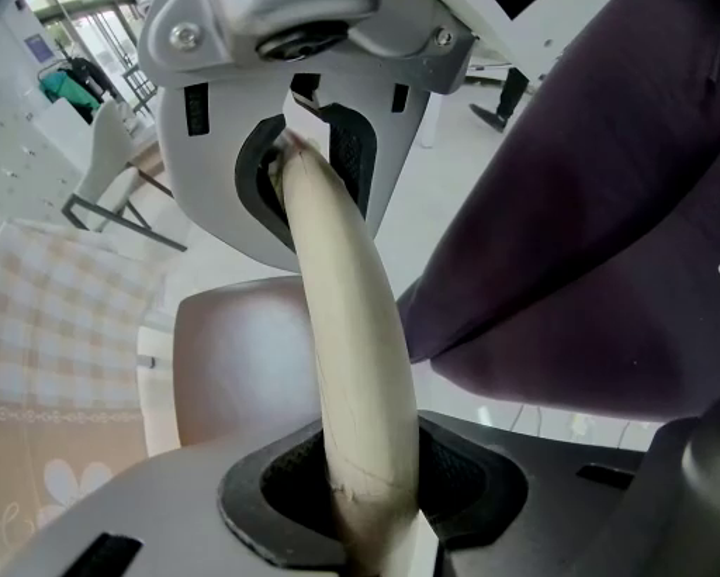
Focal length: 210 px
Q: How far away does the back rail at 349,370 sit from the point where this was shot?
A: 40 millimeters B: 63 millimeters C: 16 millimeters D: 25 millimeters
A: B
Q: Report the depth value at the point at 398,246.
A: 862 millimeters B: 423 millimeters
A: A
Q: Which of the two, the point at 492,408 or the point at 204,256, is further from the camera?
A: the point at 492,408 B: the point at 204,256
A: B
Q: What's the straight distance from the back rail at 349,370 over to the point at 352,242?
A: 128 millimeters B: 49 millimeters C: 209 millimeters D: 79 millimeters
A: B
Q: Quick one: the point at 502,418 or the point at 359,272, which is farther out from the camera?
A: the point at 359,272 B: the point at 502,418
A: B
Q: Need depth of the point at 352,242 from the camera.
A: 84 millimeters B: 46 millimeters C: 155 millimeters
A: A
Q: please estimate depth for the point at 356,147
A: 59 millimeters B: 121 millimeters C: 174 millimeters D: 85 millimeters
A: D
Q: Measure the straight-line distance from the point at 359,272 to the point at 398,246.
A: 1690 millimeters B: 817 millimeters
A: B
